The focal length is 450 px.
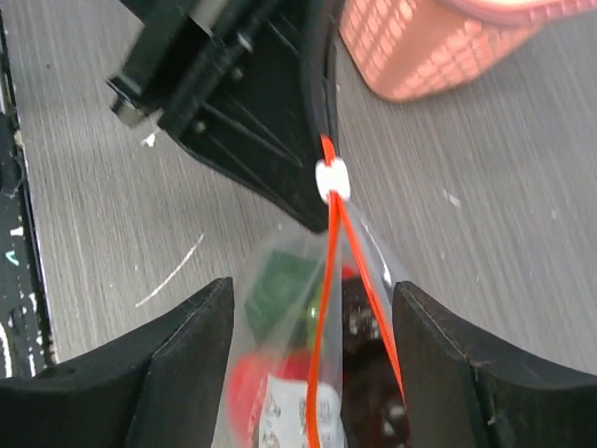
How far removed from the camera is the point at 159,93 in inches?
6.76

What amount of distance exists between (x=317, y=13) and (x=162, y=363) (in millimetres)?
114

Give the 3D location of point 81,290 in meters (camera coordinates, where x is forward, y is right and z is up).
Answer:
(0.359, -0.170, -0.052)

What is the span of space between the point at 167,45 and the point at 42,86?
1.001 ft

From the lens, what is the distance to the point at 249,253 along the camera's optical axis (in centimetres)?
39.3

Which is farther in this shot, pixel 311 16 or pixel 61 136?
pixel 61 136

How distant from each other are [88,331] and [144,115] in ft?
0.81

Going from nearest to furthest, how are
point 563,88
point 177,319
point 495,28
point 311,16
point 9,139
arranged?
point 177,319 → point 311,16 → point 495,28 → point 9,139 → point 563,88

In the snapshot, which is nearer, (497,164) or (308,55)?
(308,55)

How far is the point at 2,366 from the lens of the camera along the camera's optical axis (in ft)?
1.10

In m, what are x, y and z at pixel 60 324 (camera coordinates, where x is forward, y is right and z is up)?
(0.350, -0.183, -0.078)

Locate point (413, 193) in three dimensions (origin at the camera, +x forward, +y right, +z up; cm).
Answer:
(44.2, 11.4, 3.1)

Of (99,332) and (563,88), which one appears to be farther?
(563,88)

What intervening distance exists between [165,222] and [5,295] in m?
0.13

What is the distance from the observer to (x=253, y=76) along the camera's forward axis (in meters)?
0.17

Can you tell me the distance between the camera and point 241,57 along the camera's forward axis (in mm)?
162

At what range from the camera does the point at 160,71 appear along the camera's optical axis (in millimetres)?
162

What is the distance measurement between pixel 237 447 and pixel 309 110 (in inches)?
11.43

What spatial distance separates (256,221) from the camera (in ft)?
1.32

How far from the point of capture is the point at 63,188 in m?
0.38

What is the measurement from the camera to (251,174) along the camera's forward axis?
197 mm

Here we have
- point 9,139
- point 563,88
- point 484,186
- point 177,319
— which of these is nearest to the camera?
point 177,319

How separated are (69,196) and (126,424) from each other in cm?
35.1
